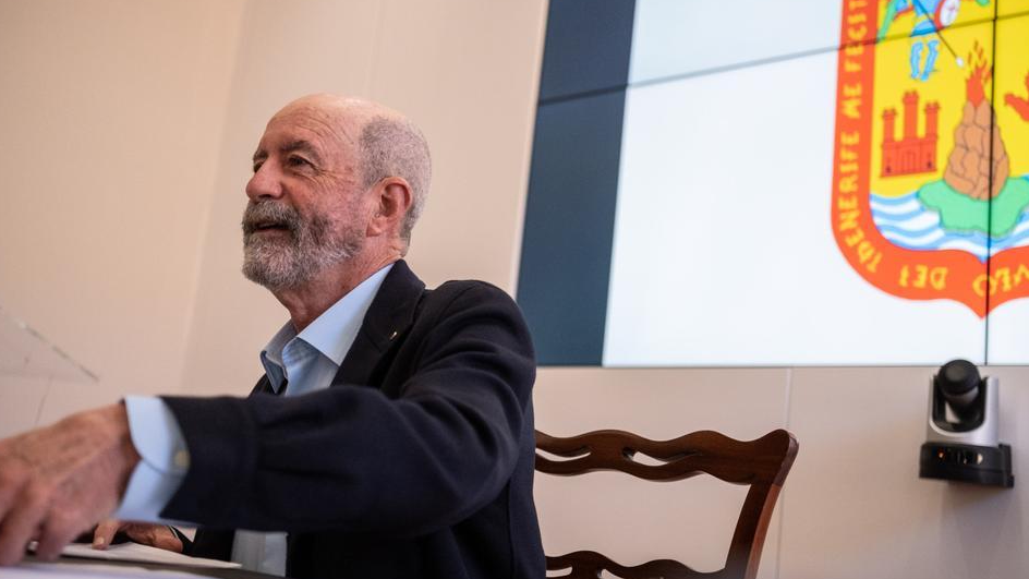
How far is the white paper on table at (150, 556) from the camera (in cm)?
108.9
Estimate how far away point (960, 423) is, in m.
2.21
